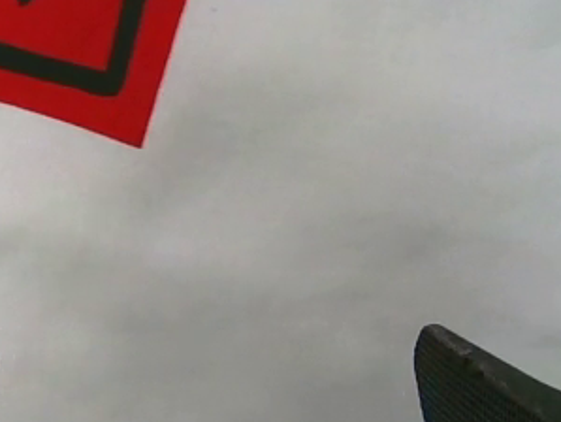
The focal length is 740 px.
Depth estimate for point (155, 266), please. Report lengths in centimeters.

20.9 centimetres

Checking: how far is point (467, 112) from my camera right now in centimeters?

19.3 centimetres

What's the range from the camera to point (475, 155) in centimeters?

19.5 centimetres

Give me the depth of point (413, 236). Report lengths in centimeters.

20.0 centimetres

